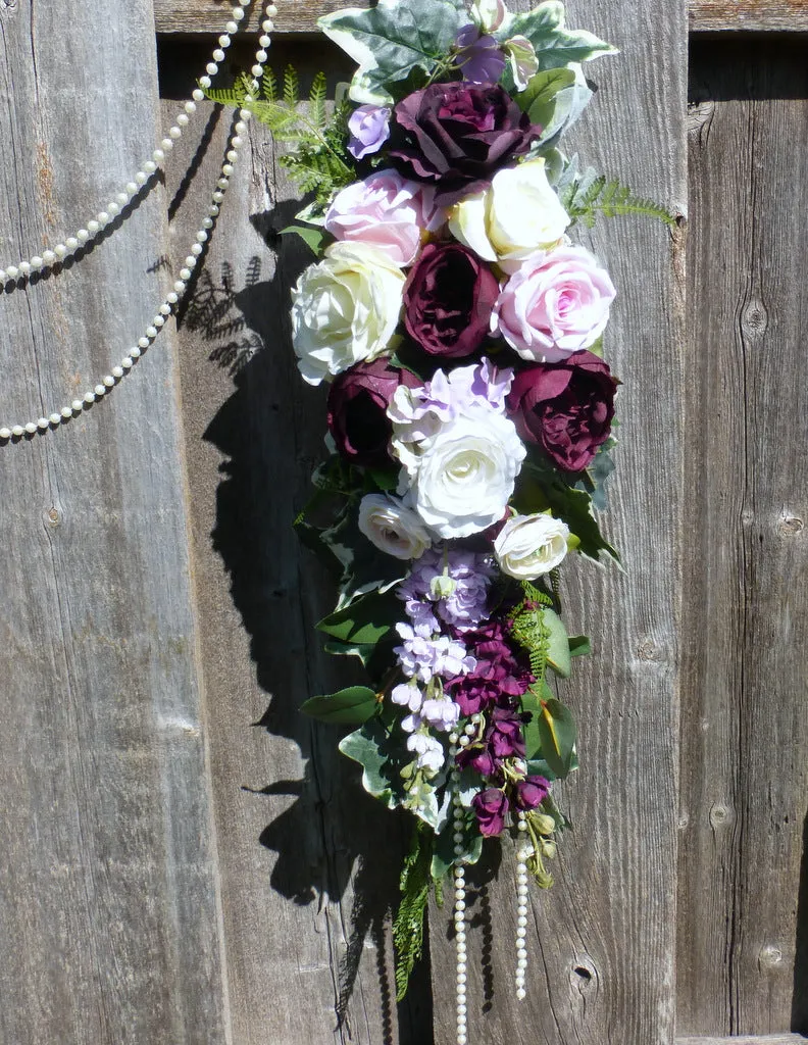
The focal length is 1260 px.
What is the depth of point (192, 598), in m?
1.001
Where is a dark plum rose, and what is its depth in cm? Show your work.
Position in the image: (458, 137)
Edges: (390, 149), (539, 127)
Apparent span = sqrt((539 - 390)^2 + (149 - 127)^2) = 151 px
Physical span ≈ 10.0 cm
Depth = focal length * physical span / apparent span = 1260 * 10.0 / 151 = 83.4 cm
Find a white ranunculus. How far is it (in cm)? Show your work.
Position in the image: (345, 309)
Edges: (306, 381), (376, 250)
Apparent span = sqrt((376 - 306)^2 + (381 - 250)^2) = 149 px
Physical span ≈ 10.0 cm
Depth = focal length * physical span / apparent span = 1260 * 10.0 / 149 = 84.6 cm
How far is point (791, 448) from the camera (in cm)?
104.5
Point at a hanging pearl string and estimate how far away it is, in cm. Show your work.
Position in the image: (521, 904)
Edges: (519, 1000), (521, 810)
Apparent span = sqrt((521 - 519)^2 + (1000 - 810)^2) = 190 px
Physical span ≈ 14.9 cm
Depth = focal length * physical span / apparent span = 1260 * 14.9 / 190 = 98.8 cm
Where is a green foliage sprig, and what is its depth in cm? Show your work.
Position in the image: (300, 130)
Edges: (245, 76), (347, 184)
Apparent span = sqrt((347 - 245)^2 + (184 - 76)^2) = 149 px
Physical span ≈ 10.5 cm
Depth = focal length * physical span / apparent span = 1260 * 10.5 / 149 = 88.8 cm
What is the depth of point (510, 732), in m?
0.915
